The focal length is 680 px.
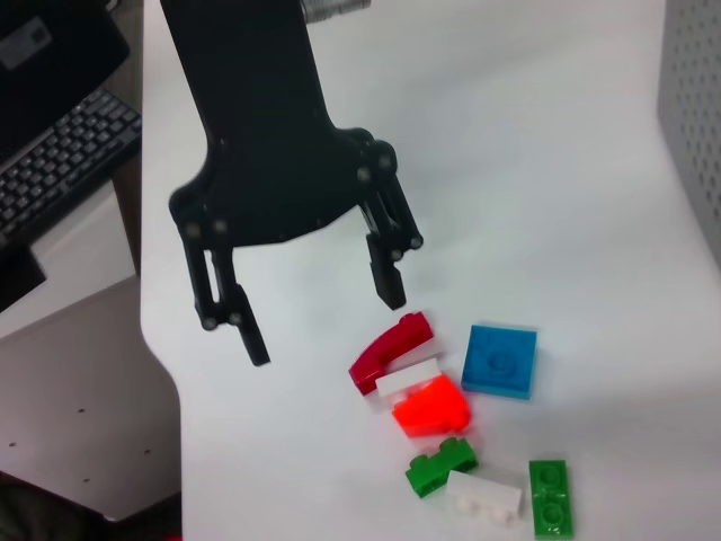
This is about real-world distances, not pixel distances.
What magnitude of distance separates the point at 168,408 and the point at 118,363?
0.428 feet

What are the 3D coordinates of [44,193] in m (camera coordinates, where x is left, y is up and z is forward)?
(0.351, 0.087, 0.750)

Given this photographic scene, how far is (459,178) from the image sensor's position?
39.3cm

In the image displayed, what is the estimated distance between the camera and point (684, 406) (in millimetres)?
300

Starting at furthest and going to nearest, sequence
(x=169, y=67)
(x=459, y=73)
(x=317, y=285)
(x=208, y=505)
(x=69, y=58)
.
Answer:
(x=69, y=58)
(x=169, y=67)
(x=459, y=73)
(x=317, y=285)
(x=208, y=505)

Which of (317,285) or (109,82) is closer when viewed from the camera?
(317,285)

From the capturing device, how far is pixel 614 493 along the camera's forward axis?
29.0 centimetres

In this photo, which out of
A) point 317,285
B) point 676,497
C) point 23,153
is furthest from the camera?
point 23,153

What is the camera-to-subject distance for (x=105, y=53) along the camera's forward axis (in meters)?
0.70

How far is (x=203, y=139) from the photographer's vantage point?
467mm

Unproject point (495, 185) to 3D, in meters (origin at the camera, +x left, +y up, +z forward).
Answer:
(-0.072, 0.049, 0.384)

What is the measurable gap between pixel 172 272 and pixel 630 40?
30.8 centimetres

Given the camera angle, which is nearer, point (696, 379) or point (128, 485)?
point (696, 379)

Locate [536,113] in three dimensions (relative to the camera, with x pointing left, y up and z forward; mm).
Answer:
(-99, 94, 402)

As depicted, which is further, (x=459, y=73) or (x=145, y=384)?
(x=145, y=384)

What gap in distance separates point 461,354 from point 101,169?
21.97 inches

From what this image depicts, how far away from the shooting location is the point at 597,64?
408 millimetres

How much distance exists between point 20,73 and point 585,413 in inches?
23.49

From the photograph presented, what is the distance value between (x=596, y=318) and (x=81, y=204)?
0.61 m

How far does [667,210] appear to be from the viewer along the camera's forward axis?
34.9 cm

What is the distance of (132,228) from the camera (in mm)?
734

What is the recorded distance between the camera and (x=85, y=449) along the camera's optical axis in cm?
90.0

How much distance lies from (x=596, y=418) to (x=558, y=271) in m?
0.08
